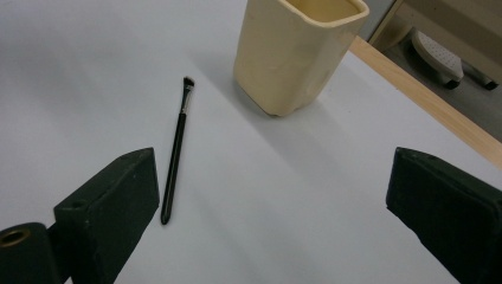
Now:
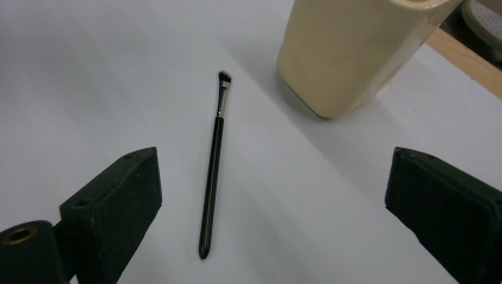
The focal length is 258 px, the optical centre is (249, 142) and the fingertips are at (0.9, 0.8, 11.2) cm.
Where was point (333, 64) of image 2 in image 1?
[273, 69]
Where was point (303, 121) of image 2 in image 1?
[255, 118]
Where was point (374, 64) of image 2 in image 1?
[302, 68]
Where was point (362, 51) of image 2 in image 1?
[292, 58]
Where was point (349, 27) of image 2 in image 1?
[281, 40]
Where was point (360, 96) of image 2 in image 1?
[298, 96]
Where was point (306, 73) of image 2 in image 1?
[254, 78]
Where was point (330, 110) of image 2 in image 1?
[276, 109]
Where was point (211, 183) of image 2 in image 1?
[173, 165]
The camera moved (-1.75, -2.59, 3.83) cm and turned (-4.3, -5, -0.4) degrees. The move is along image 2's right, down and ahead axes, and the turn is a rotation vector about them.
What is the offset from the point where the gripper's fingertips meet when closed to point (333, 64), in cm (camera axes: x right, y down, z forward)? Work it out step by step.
Match in image 1: (273, 69)
Lens distortion: small
Without the rotation = (273, 69) rotated by (4.3, 5, 0.4) degrees = (297, 47)
Parallax in x = 297 - 333 = -36 px
Pixels from centre = 297 - 249 = 48 px
Depth = (focal length · move right - pixels from centre · move ahead) / parallax = (258 · (-1.75) - 48 · 3.83) / (-36) = (-451.5 - 183.84) / (-36) = -635.34 / (-36) = 17.6 cm
Right of the camera = (x - centre x) · depth / focal length = (333 - 249) · 17.6 / 258 = 5.7 cm
Down from the camera = (y - centre y) · depth / focal length = (64 - 142) · 17.6 / 258 = -5.3 cm
Offset = (right, down, depth) - fingertips = (5.7, -5.3, 17.6) - (0.9, 0.8, 11.2) = (4.8, -6.1, 6.4) cm
If I closed now, would that point be between the fingertips? no
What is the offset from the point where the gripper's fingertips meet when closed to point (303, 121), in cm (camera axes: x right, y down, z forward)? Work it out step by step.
Match in image 1: (255, 118)
Lens distortion: small
Without the rotation = (255, 118) rotated by (4.3, 5, 0.4) degrees = (278, 98)
Parallax in x = 278 - 303 = -25 px
Pixels from centre = 278 - 249 = 29 px
Depth = (focal length · move right - pixels from centre · move ahead) / parallax = (258 · (-1.75) - 29 · 3.83) / (-25) = (-451.5 - 111.07) / (-25) = -562.57 / (-25) = 22.5 cm
Right of the camera = (x - centre x) · depth / focal length = (303 - 249) · 22.5 / 258 = 4.7 cm
Down from the camera = (y - centre y) · depth / focal length = (121 - 142) · 22.5 / 258 = -1.8 cm
Offset = (right, down, depth) - fingertips = (4.7, -1.8, 22.5) - (0.9, 0.8, 11.2) = (3.8, -2.6, 11.3) cm
If I closed now, would that point be between the fingertips? no
